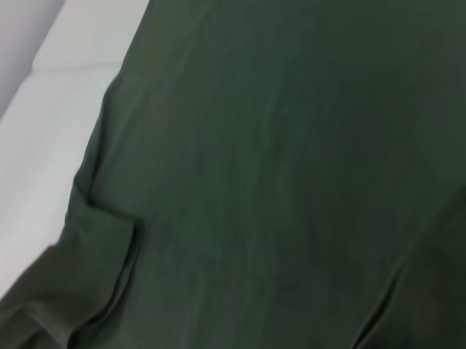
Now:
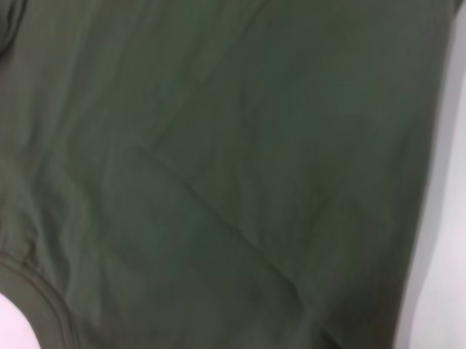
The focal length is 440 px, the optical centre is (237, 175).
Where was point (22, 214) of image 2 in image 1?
out of view
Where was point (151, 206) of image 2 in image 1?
out of view
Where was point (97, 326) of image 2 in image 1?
out of view
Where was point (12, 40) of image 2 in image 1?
[121, 304]
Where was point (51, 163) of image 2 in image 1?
out of view
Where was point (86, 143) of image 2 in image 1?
out of view
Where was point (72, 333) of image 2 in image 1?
out of view
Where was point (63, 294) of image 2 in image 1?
out of view
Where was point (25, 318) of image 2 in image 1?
out of view
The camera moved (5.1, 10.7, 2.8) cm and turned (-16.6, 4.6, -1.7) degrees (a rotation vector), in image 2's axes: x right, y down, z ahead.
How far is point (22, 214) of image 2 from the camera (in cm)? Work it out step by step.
In image 1: out of view, so can't triangulate
Estimated depth ≈ 31.7 cm
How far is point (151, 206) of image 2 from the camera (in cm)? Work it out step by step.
In image 1: out of view, so can't triangulate
Estimated depth ≈ 26.7 cm
